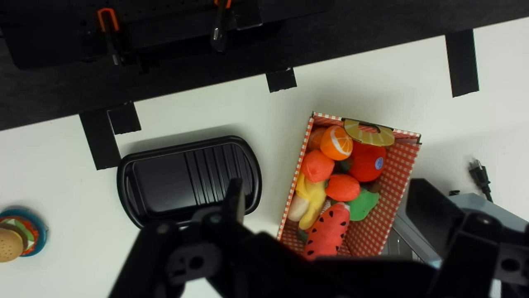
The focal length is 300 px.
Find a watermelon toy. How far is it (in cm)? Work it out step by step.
Location: (327, 231)
Edges: (312, 226), (343, 237)
Apparent size = sqrt((343 - 312)**2 + (237 - 226)**2) = 33 px
True size ~ 5.3 cm
Distance = focal length * true size / apparent size = 300 * 5.3 / 33 = 48.2 cm
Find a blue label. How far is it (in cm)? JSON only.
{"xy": [379, 162], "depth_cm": 47.8}
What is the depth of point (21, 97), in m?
1.29
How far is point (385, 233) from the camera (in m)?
0.51
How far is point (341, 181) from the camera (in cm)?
49.6
